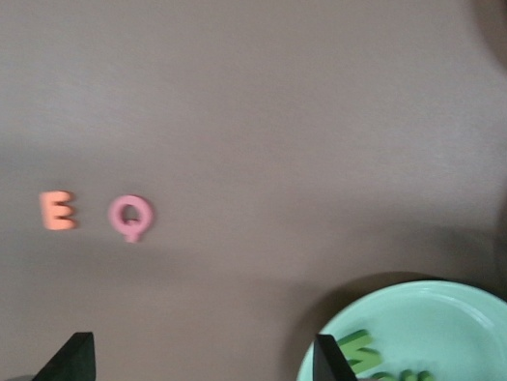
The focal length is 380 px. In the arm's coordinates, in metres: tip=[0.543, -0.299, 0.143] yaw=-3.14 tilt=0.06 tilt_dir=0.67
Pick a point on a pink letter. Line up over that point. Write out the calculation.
Pink letter: at (132, 228)
Spot straight below the gripper: (224, 263)
Gap right in the image ≈ -0.074 m
Gap up in the image ≈ 0.032 m
Image right, in the arm's axes = (cos(yaw), sin(yaw)) = (cos(-3.14), sin(-3.14)) = (-1.000, -0.002)
Image up, in the arm's axes = (-sin(yaw), cos(yaw)) = (0.002, -1.000)
Move = gap right · image right + gap up · image up = -0.074 · (-1.000, -0.002) + 0.032 · (0.002, -1.000) = (0.074, -0.032) m
New position = tip + move = (0.543, -0.299) + (0.074, -0.032) = (0.617, -0.331) m
Distance to move = √(0.074² + (-0.032)²) = 0.081 m
Lined up before moving (within 0.02 m)? 0.081 ≥ 0.02, so no
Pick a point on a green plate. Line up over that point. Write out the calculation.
Green plate: at (450, 330)
Spot straight below the gripper: (224, 263)
Gap right in the image ≈ 0.187 m
Gap up in the image ≈ -0.056 m
Image right, in the arm's axes = (cos(yaw), sin(yaw)) = (cos(-3.14), sin(-3.14)) = (-1.000, -0.002)
Image up, in the arm's axes = (-sin(yaw), cos(yaw)) = (0.002, -1.000)
Move = gap right · image right + gap up · image up = 0.187 · (-1.000, -0.002) + (-0.056) · (0.002, -1.000) = (-0.187, 0.056) m
New position = tip + move = (0.543, -0.299) + (-0.187, 0.056) = (0.356, -0.243) m
Distance to move = √((-0.187)² + 0.056²) = 0.195 m
Lined up before moving (within 0.02 m)? 0.195 ≥ 0.02, so no
